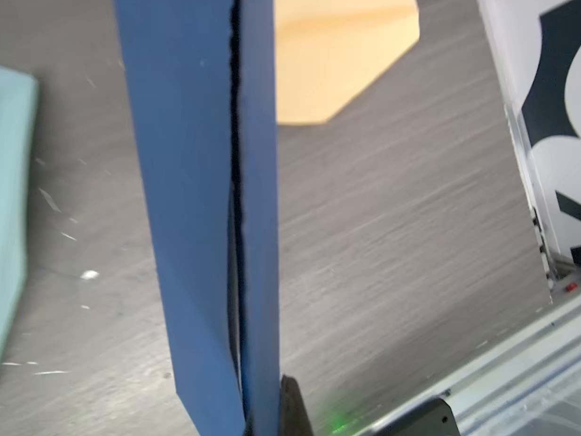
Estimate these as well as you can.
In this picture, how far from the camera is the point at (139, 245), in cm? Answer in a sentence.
The point at (139, 245) has a depth from the camera of 23.1cm.
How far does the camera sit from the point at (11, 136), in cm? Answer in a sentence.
The distance between the camera and the point at (11, 136) comes out to 20.7cm.
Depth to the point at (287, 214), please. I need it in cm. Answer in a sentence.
Judging by eye, the point at (287, 214) is 25.5cm from the camera.
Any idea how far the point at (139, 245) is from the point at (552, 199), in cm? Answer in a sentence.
The distance separating the point at (139, 245) and the point at (552, 199) is roughly 41.2cm.
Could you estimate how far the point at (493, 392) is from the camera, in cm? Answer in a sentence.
The estimated depth of the point at (493, 392) from the camera is 31.3cm.
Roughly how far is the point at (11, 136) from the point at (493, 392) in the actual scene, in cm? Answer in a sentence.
The 3D distance between the point at (11, 136) and the point at (493, 392) comes to 45.0cm.
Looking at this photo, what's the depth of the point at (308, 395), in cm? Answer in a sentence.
Relative to the camera, the point at (308, 395) sits at a depth of 27.6cm.
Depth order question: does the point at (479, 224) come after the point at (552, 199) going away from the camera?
no
